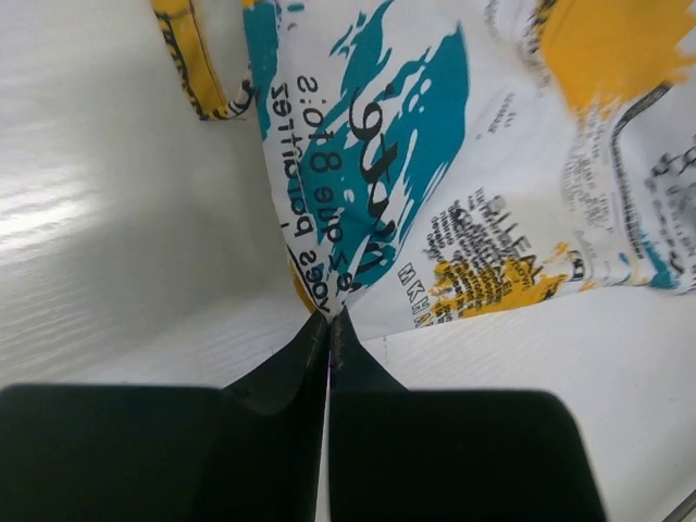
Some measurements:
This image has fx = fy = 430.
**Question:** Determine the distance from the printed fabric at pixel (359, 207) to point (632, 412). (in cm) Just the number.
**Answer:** 30.0

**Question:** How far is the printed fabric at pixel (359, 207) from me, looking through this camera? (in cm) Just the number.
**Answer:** 14.6

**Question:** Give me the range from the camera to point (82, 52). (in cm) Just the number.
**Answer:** 12.9

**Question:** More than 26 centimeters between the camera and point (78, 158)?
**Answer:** no

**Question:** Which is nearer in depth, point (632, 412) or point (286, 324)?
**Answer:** point (286, 324)

